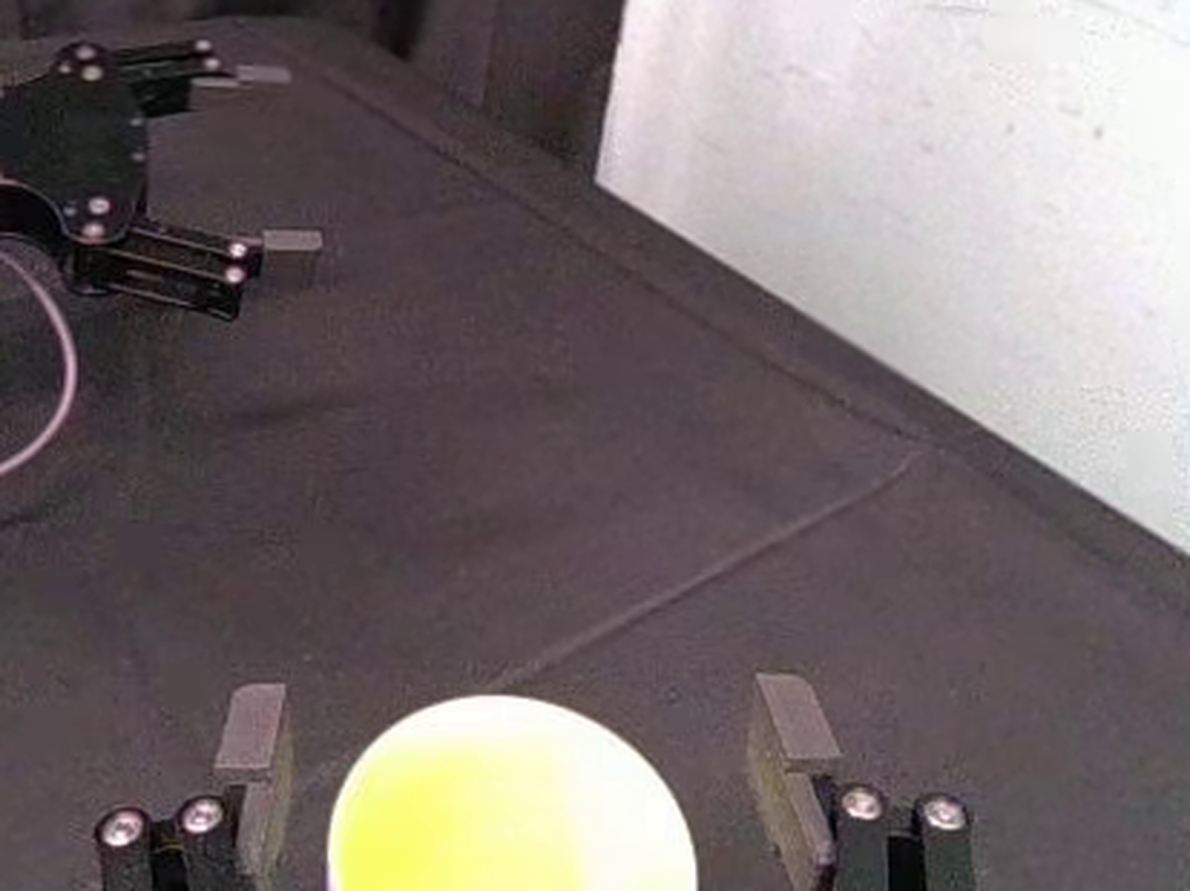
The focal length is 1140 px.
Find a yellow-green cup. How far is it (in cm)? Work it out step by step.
Location: (498, 826)
Edges: (329, 842), (681, 817)
Apparent size = √((681 - 329)² + (842 - 817)²) = 353 px
Real size ≈ 6.3 cm
Distance from the camera = focal length · real size / apparent size = 1140 · 6.3 / 353 = 20.3 cm
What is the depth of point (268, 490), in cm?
40.5
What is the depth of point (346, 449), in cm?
42.7
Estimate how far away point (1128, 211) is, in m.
0.656
